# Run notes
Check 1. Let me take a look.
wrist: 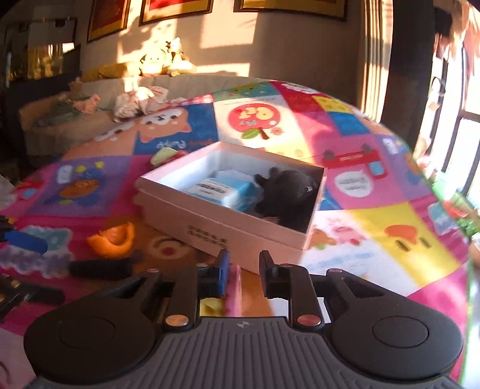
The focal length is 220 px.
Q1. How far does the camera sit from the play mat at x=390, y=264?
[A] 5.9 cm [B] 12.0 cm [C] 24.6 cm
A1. [C]

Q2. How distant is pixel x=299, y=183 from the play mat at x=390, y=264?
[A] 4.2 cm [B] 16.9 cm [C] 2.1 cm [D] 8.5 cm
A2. [B]

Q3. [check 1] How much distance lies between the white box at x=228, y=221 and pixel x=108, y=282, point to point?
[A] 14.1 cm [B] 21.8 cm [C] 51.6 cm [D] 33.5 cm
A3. [A]

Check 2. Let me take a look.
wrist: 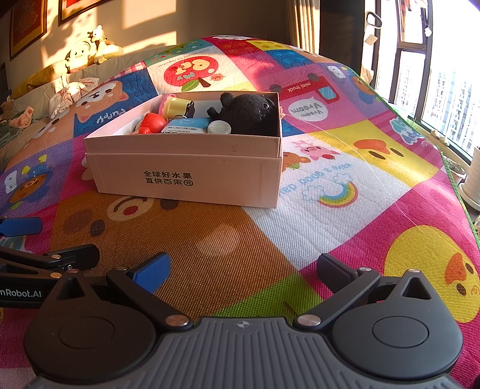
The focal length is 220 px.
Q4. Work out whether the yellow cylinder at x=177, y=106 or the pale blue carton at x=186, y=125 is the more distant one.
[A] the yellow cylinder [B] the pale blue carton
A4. [A]

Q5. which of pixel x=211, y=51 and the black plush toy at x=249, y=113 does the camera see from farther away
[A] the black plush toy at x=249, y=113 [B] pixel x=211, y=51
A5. [B]

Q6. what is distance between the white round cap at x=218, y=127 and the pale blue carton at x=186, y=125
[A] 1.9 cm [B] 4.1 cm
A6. [B]

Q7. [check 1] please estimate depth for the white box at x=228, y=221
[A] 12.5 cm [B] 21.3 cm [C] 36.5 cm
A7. [B]

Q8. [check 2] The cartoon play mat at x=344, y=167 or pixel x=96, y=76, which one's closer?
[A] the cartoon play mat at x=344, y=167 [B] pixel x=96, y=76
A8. [A]

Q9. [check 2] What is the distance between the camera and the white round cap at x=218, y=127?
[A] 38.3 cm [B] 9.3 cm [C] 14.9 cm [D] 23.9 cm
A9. [D]

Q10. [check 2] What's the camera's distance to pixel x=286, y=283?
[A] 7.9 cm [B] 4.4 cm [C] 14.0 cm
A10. [C]

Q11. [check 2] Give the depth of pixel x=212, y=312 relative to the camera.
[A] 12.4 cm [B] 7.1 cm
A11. [A]

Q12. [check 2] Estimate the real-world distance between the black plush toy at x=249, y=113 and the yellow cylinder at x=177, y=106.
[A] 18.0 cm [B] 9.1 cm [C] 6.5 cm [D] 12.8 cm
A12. [D]

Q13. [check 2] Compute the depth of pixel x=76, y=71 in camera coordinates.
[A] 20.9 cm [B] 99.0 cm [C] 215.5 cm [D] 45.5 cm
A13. [B]

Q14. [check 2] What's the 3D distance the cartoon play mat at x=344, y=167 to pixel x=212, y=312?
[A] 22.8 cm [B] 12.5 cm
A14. [A]

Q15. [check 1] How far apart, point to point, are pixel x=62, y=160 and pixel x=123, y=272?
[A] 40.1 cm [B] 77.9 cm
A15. [A]

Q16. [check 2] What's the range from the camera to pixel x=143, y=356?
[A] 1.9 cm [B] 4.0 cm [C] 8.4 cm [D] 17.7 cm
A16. [B]

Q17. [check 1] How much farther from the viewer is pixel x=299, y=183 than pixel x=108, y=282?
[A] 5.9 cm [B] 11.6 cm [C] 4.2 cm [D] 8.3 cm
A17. [D]

